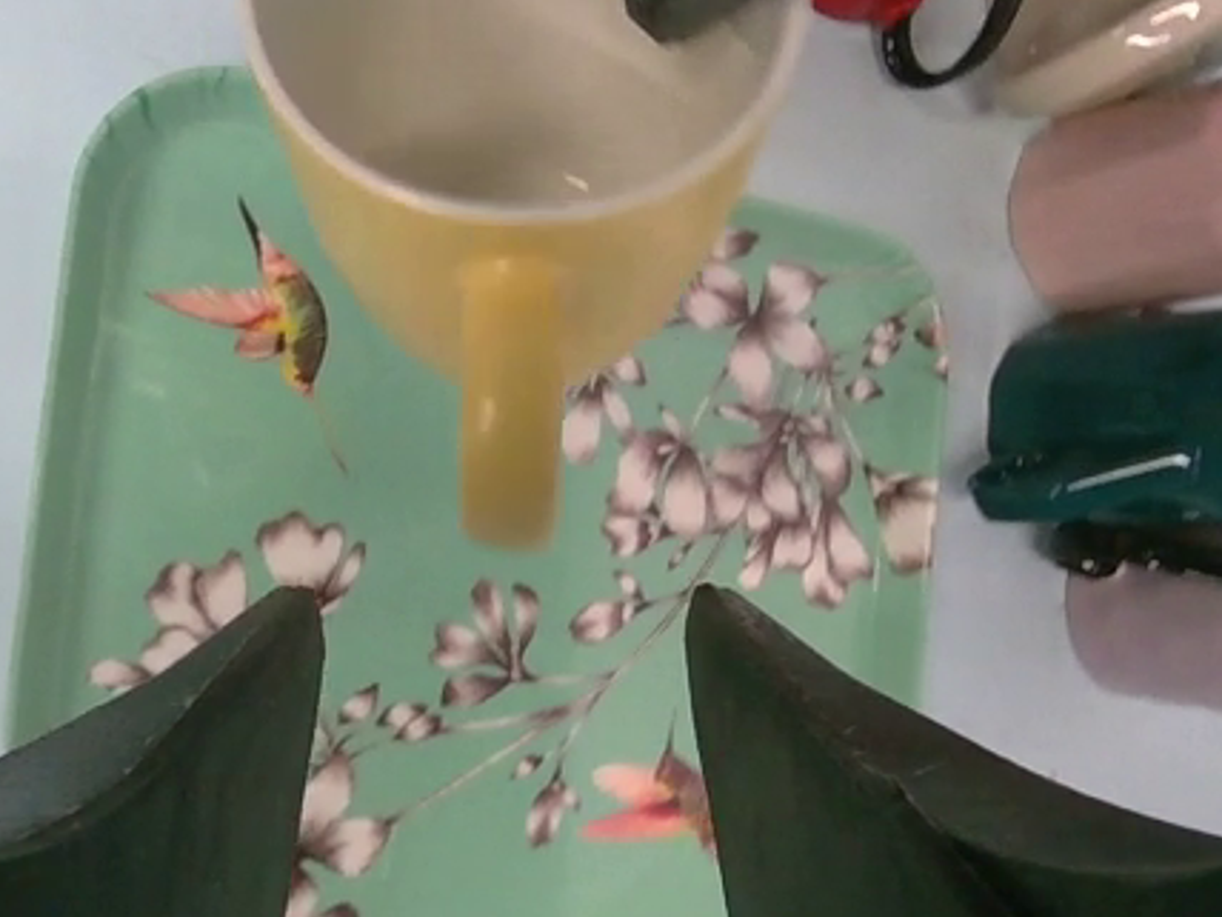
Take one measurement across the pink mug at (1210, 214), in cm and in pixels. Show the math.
Physical span: about 7.3 cm
Opposite edges: (1205, 83), (1214, 291)
Span in pixels = sqrt((1214 - 1205)^2 + (291 - 83)^2) = 208 px
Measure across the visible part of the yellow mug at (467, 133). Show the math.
Physical span: about 7.5 cm
Opposite edges: (249, 11), (698, 262)
Span in pixels = sqrt((698 - 249)^2 + (262 - 11)^2) = 514 px
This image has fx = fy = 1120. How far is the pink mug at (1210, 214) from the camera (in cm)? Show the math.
Depth = focal length * physical span / span in pixels = 1120 * 7.3 / 208 = 39.3 cm
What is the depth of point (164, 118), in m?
0.31
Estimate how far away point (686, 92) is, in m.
0.19
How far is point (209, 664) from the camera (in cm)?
11.3
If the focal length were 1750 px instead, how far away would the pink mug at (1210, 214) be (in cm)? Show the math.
Depth = focal length * physical span / span in pixels = 1750 * 7.3 / 208 = 61.4 cm
